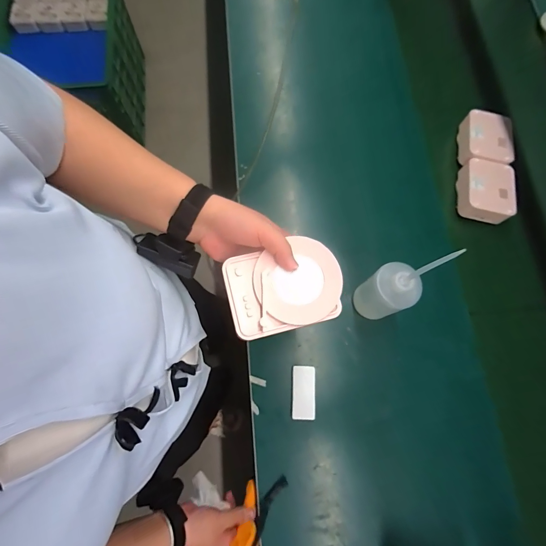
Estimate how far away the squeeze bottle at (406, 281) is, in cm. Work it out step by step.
Opposite edges: (354, 293), (466, 250)
True size ≈ 20.0 cm
Size in pixels = √((466 - 354)² + (293 - 250)²) = 120 px
Focal length ≈ 310 px
Depth = focal length × true size / size in pixels = 310 × 20.0 / 120 = 51.7 cm
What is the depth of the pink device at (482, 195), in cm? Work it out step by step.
Opposite edges: (486, 159), (486, 223)
True size ≈ 13.6 cm
Size in pixels = 223 - 159 = 64 px
Depth = focal length × true size / size in pixels = 310 × 13.6 / 64 = 65.9 cm
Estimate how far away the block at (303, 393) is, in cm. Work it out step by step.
Opposite edges: (303, 365), (303, 420)
True size ≈ 10.2 cm
Size in pixels = 420 - 365 = 55 px
Depth = focal length × true size / size in pixels = 310 × 10.2 / 55 = 57.5 cm
